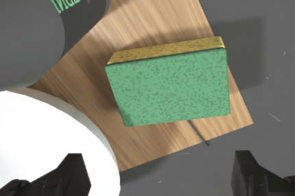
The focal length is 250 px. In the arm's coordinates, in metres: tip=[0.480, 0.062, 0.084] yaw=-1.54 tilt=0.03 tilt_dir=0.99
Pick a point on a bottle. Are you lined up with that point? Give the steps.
Bottle: pixel (45, 16)
Going straight down, the gripper lands at: (169, 77)
Error right in the image ≈ -0.047 m
Error up in the image ≈ 0.068 m
Image right, in the arm's axes = (cos(yaw), sin(yaw)) = (cos(-1.54), sin(-1.54)) = (0.031, -1.000)
Image up, in the arm's axes = (-sin(yaw), cos(yaw)) = (1.000, 0.031)
Move = error right × image right + error up × image up = -0.047 × (0.031, -1.000) + 0.068 × (1.000, 0.031) = (0.067, 0.049) m
Goal = tip + move = (0.480, 0.062) + (0.067, 0.049) = (0.547, 0.111) m
Length of the move = √(0.067² + 0.049²) = 0.083 m
Lined up (within 0.02 m)? 0.083 ≥ 0.02, so no
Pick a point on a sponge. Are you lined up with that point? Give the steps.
Sponge: pixel (171, 81)
Going straight down, the gripper lands at: (169, 77)
Error right in the image ≈ 0.001 m
Error up in the image ≈ -0.005 m
Image right, in the arm's axes = (cos(yaw), sin(yaw)) = (cos(-1.54), sin(-1.54)) = (0.031, -1.000)
Image up, in the arm's axes = (-sin(yaw), cos(yaw)) = (1.000, 0.031)
Move = error right × image right + error up × image up = 0.001 × (0.031, -1.000) + (-0.005) × (1.000, 0.031) = (-0.005, -0.001) m
Goal = tip + move = (0.480, 0.062) + (-0.005, -0.001) = (0.475, 0.061) m
Length of the move = √((-0.005)² + (-0.001)²) = 0.005 m
Lined up (within 0.02 m)? 0.005 < 0.02, so yes
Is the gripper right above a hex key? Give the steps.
Hex key: pixel (197, 132)
Going straight down, the gripper lands at: (169, 77)
Error right in the image ≈ 0.026 m
Error up in the image ≈ -0.084 m
Image right, in the arm's axes = (cos(yaw), sin(yaw)) = (cos(-1.54), sin(-1.54)) = (0.031, -1.000)
Image up, in the arm's axes = (-sin(yaw), cos(yaw)) = (1.000, 0.031)
Move = error right × image right + error up × image up = 0.026 × (0.031, -1.000) + (-0.084) × (1.000, 0.031) = (-0.083, -0.029) m
Goal = tip + move = (0.480, 0.062) + (-0.083, -0.029) = (0.397, 0.033) m
Length of the move = √((-0.083)² + (-0.029)²) = 0.088 m
Lined up (within 0.02 m)? 0.088 ≥ 0.02, so no
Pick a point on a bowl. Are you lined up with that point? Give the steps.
Bowl: pixel (50, 140)
Going straight down, the gripper lands at: (169, 77)
Error right in the image ≈ -0.138 m
Error up in the image ≈ -0.094 m
Image right, in the arm's axes = (cos(yaw), sin(yaw)) = (cos(-1.54), sin(-1.54)) = (0.031, -1.000)
Image up, in the arm's axes = (-sin(yaw), cos(yaw)) = (1.000, 0.031)
Move = error right × image right + error up × image up = -0.138 × (0.031, -1.000) + (-0.094) × (1.000, 0.031) = (-0.098, 0.135) m
Goal = tip + move = (0.480, 0.062) + (-0.098, 0.135) = (0.382, 0.197) m
Length of the move = √((-0.098)² + 0.135²) = 0.167 m
Lined up (within 0.02 m)? 0.167 ≥ 0.02, so no
